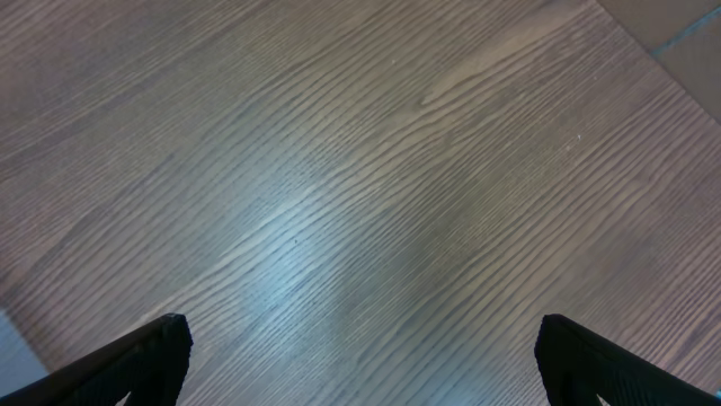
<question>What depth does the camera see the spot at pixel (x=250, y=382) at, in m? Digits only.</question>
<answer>0.354</answer>
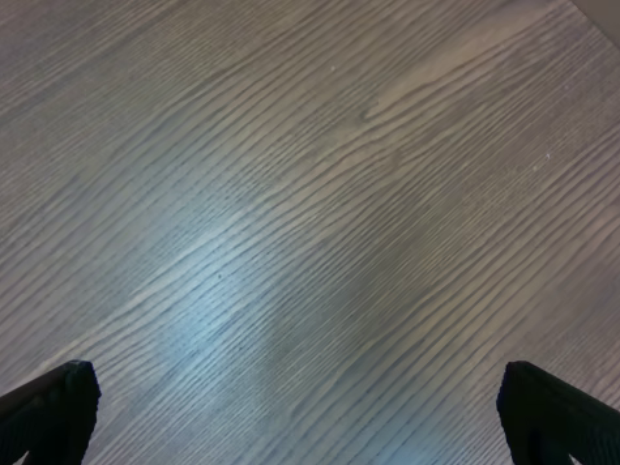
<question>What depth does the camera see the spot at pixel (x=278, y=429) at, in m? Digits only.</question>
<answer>0.359</answer>
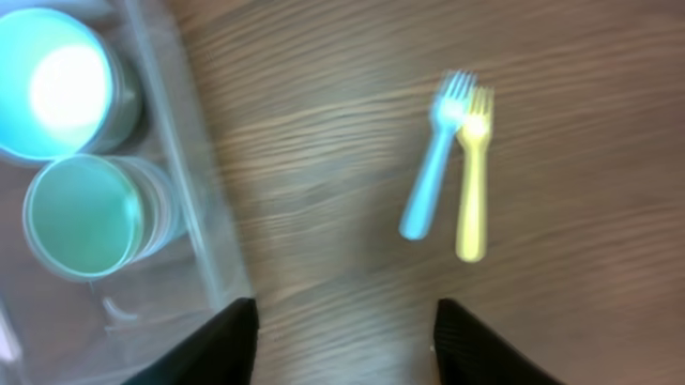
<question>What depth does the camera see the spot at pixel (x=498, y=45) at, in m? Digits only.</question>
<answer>0.323</answer>
